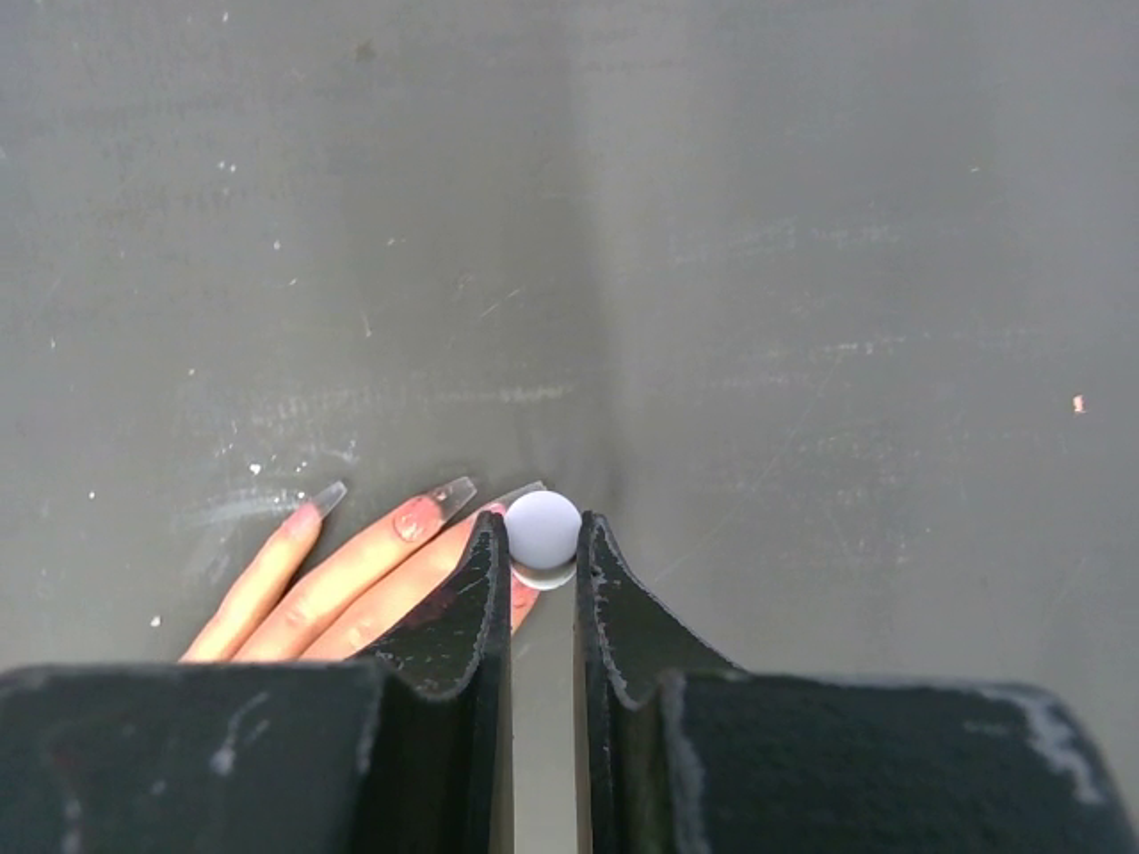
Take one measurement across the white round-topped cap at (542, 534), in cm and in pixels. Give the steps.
True size ~ 1.9 cm
Edge pixels: (542, 490), (542, 589)
Size in pixels = 589 - 490 = 99 px
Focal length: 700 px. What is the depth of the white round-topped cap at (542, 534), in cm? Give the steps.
Distance = focal length * true size / size in pixels = 700 * 1.9 / 99 = 13.4 cm
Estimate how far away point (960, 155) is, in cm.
16.3
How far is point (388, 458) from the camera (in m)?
0.193
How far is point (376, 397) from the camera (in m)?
0.191
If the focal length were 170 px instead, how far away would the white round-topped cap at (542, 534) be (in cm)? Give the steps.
Distance = focal length * true size / size in pixels = 170 * 1.9 / 99 = 3.3 cm
